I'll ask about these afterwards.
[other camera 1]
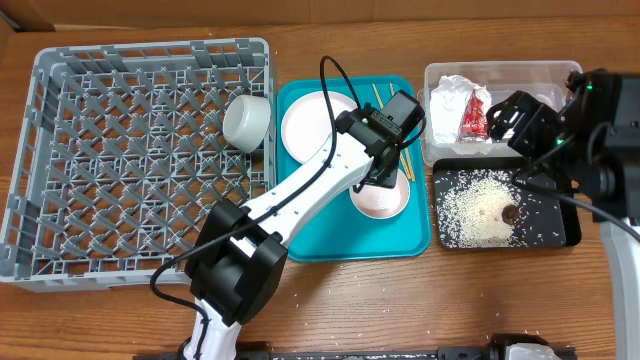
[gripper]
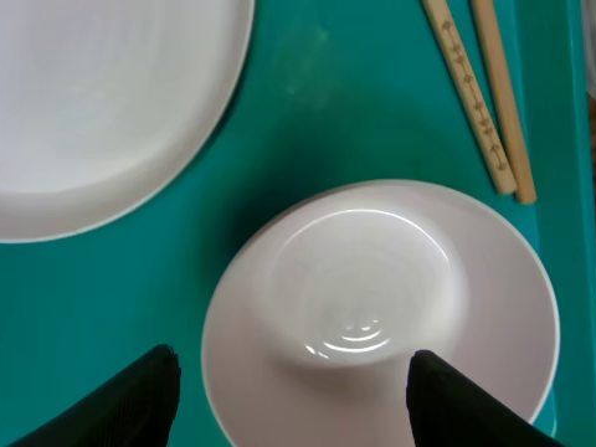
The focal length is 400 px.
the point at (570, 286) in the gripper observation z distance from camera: 0.171 metres
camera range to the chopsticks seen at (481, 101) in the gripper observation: 0.158 metres
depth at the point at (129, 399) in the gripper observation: 0.068 metres
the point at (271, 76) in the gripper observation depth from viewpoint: 0.159 metres
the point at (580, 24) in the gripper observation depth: 0.148 metres
